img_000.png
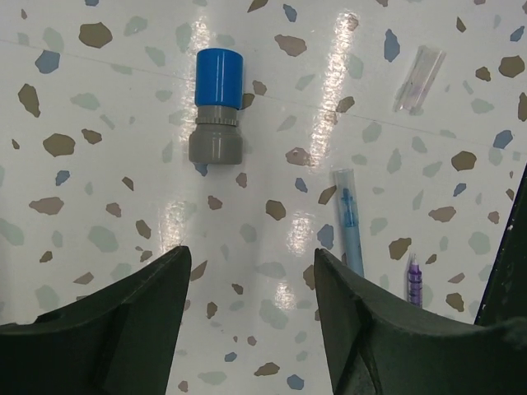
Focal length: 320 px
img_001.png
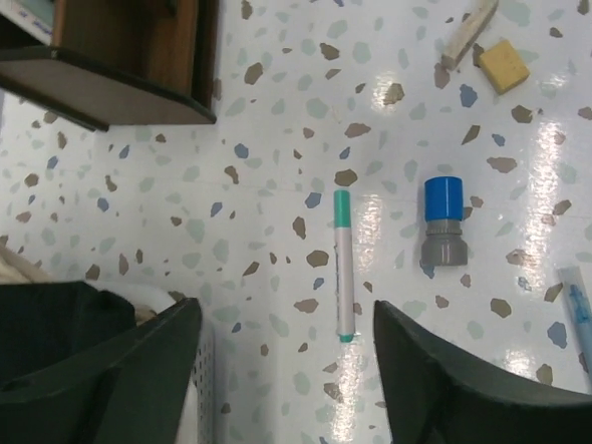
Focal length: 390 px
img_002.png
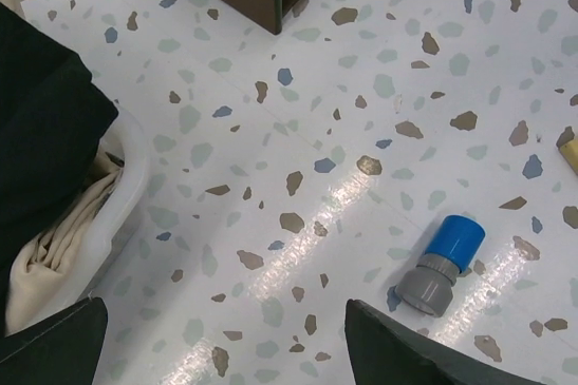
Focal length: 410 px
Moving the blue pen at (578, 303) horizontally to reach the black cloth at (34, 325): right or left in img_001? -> left
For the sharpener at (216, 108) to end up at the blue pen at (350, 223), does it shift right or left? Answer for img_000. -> right
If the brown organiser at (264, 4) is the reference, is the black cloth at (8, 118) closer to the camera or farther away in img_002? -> closer
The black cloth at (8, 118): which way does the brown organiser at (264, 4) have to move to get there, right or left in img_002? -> left
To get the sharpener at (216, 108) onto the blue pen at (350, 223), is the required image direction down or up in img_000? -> down
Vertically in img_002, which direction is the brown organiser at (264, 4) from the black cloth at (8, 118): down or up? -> up
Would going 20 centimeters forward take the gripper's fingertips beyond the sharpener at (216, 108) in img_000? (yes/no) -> Yes
